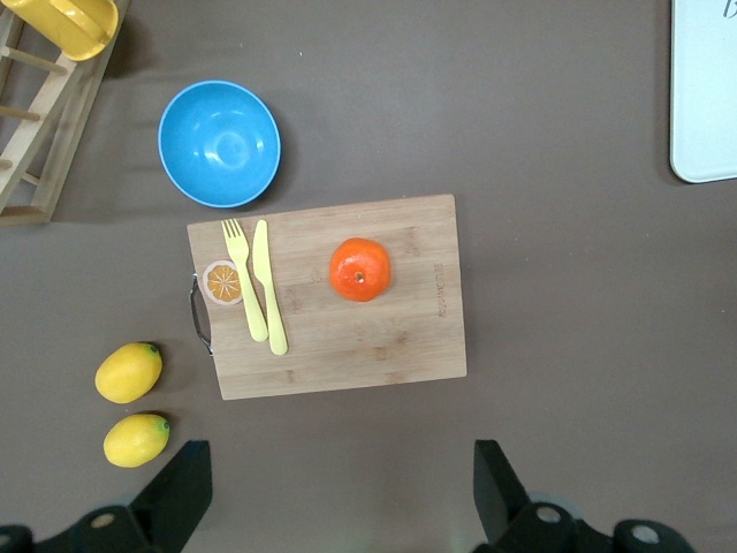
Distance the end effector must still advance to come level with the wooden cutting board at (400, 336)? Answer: around 406 millimetres
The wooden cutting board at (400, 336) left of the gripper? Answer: no
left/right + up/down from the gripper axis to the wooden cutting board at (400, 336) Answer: right by 45 millimetres / down by 44 millimetres
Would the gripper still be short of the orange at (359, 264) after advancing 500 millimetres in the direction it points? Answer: no
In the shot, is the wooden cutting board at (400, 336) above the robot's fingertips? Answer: yes
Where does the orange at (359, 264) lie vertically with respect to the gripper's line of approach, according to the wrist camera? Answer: up by 52 millimetres
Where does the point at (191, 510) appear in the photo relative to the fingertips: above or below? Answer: below
